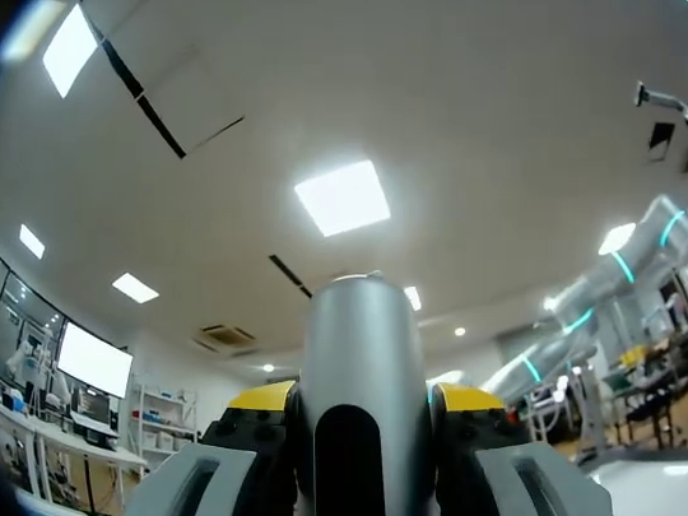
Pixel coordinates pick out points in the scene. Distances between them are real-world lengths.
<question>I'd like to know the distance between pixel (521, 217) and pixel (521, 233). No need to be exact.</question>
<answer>About 0.3 m</answer>
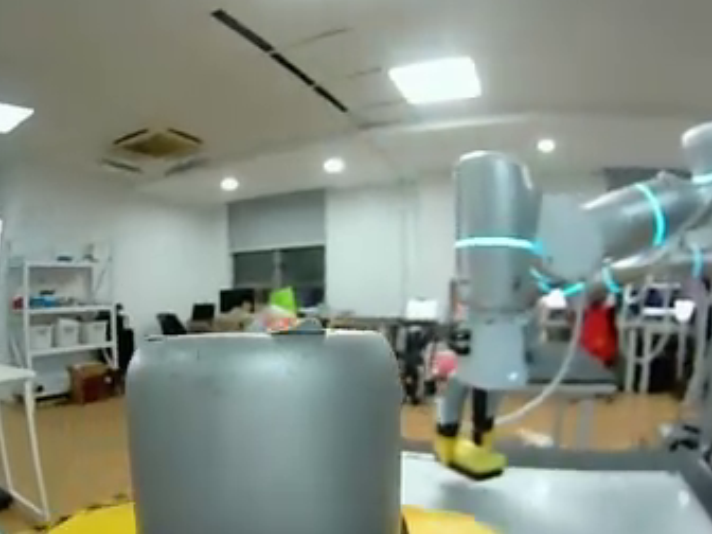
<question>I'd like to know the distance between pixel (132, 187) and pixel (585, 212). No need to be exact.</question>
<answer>About 5.6 m</answer>
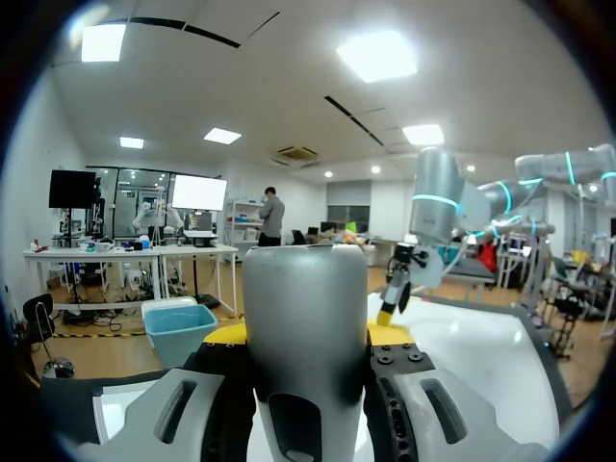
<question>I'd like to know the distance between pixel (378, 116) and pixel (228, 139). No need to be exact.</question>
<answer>About 2.7 m</answer>
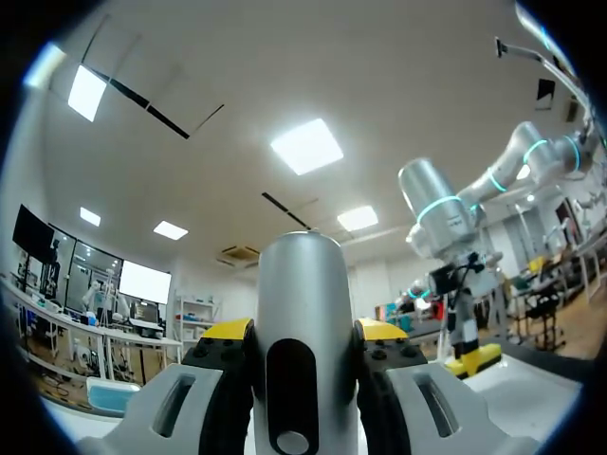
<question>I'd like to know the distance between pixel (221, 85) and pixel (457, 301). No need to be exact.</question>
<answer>About 2.0 m</answer>
